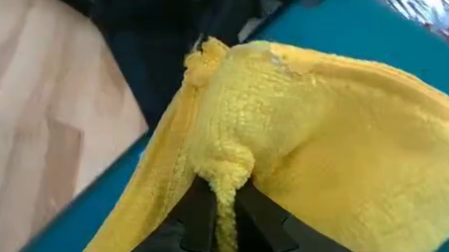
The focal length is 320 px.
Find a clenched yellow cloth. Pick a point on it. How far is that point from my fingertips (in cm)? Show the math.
Where the fingertips would meet: at (222, 191), depth ~ 10.9 cm
Clenched yellow cloth: at (356, 144), depth ~ 9.4 cm
Ahead = object depth - fingertip depth = 9.4 - 10.9 = -1.5 cm
Right of the fingertips ~ 3.8 cm
Down from the fingertips ~ -1.6 cm
Straight-line distance = sqrt(ahead**2 + right**2 + down**2) = sqrt((-1.5)**2 + 3.8**2 + (-1.6)**2) = 4.4 cm
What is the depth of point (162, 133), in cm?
10.4
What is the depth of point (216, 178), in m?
0.087
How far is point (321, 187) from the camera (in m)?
0.093
